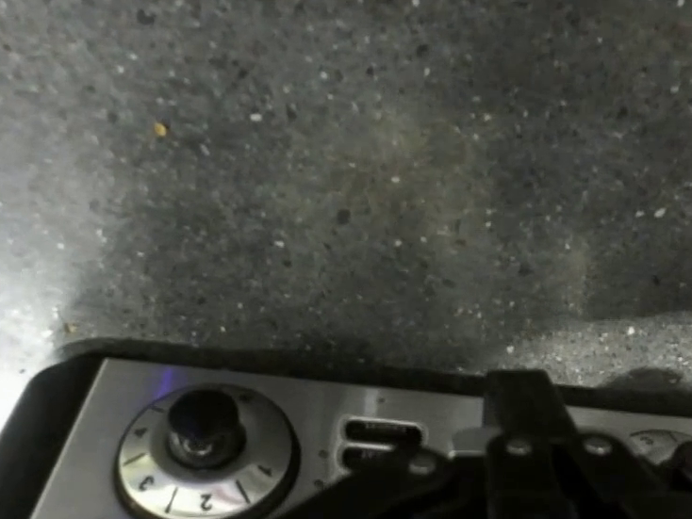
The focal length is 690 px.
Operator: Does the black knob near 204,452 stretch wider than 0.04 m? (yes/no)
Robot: No
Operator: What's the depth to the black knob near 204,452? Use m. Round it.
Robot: 0.19 m
